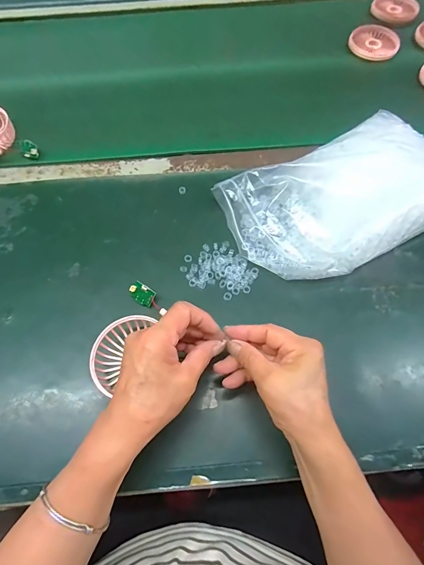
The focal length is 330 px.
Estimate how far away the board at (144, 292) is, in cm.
39.3
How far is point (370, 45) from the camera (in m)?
0.601
